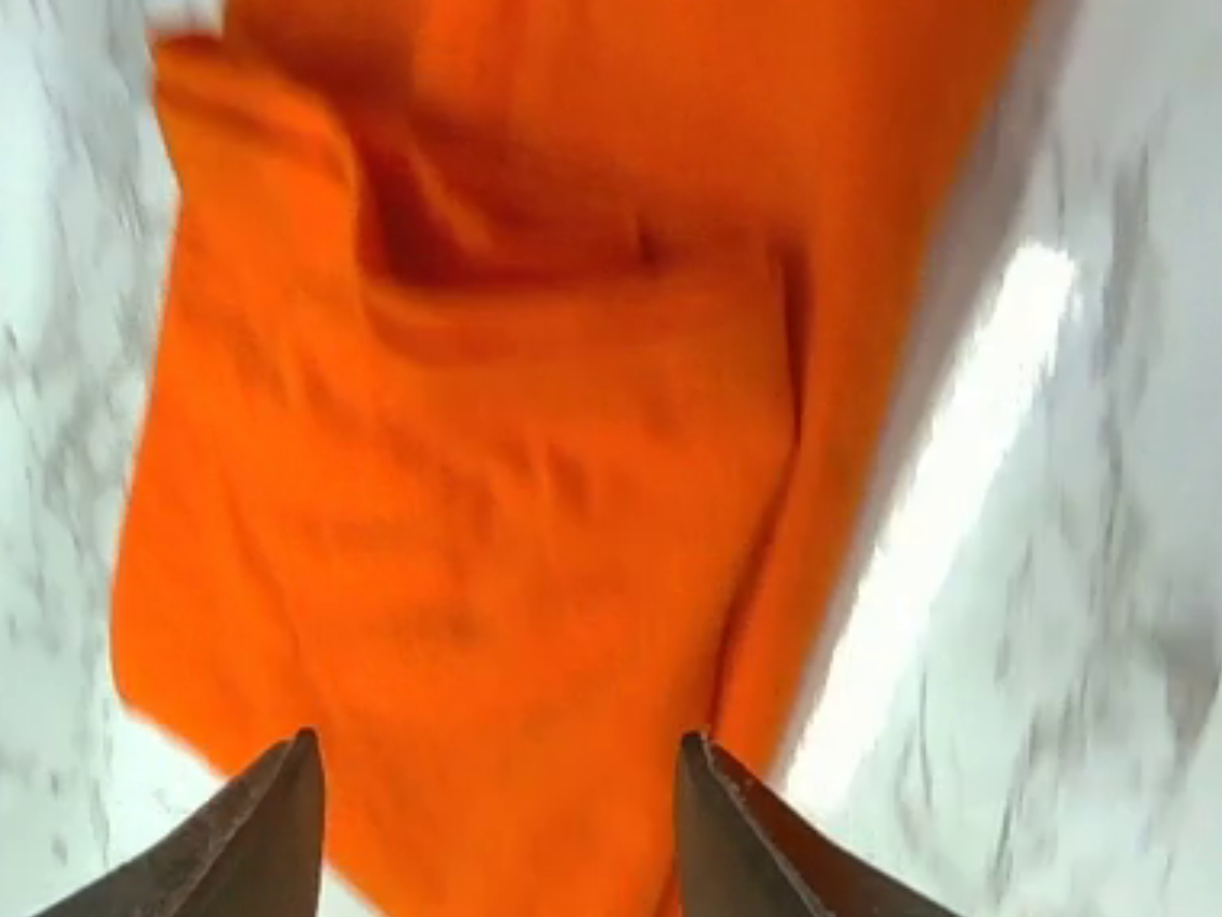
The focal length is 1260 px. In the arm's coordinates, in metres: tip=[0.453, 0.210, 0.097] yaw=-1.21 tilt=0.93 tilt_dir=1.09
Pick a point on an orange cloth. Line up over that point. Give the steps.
Orange cloth: at (506, 448)
Where the gripper would land: (818, 643)
Error right in the image ≈ -0.060 m
Error up in the image ≈ 0.029 m
Image right, in the arm's axes = (cos(yaw), sin(yaw)) = (cos(-1.21), sin(-1.21)) = (0.353, -0.936)
Image up, in the arm's axes = (-sin(yaw), cos(yaw)) = (0.936, 0.353)
Move = error right × image right + error up × image up = -0.060 × (0.353, -0.936) + 0.029 × (0.936, 0.353) = (0.006, 0.066) m
New position = tip + move = (0.453, 0.210) + (0.006, 0.066) = (0.459, 0.276) m
Length of the move = √(0.006² + 0.066²) = 0.066 m
Lined up already (within 0.02 m)? 0.066 ≥ 0.02, so no
